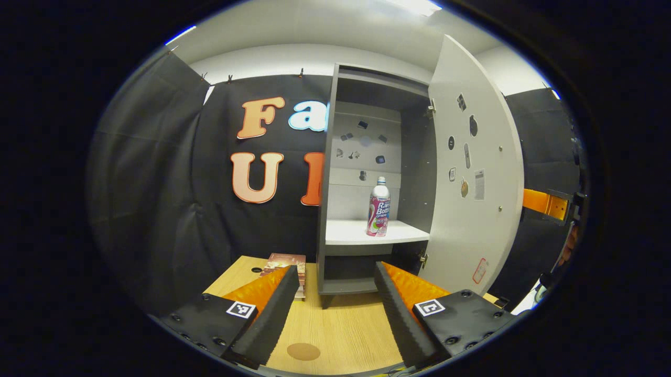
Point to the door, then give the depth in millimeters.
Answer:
(472, 173), 329 millimeters

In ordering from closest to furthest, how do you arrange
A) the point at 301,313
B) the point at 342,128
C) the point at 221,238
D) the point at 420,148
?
the point at 301,313, the point at 420,148, the point at 342,128, the point at 221,238

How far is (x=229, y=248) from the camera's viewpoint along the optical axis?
913mm

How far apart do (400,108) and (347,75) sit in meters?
0.375

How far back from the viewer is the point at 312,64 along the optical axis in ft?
2.938

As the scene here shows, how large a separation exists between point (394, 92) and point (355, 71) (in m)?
0.183

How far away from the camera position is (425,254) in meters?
0.494

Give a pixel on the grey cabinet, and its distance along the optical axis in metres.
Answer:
(367,157), 0.761 metres

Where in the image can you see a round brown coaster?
[303, 351]

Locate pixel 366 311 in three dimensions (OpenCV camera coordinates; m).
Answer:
(0.106, 0.527, 0.494)

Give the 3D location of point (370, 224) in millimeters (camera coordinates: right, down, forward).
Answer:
(98, 116, 515)

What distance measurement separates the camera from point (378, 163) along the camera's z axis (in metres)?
0.767

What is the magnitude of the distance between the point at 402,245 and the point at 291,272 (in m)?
0.656

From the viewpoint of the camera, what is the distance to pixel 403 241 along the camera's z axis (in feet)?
1.569

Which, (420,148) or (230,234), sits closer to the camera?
(420,148)

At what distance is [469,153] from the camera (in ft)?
1.087

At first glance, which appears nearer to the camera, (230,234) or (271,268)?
(271,268)

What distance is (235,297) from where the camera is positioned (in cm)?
7.5

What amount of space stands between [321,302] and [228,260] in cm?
76.5

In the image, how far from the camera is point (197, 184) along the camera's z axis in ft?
2.616
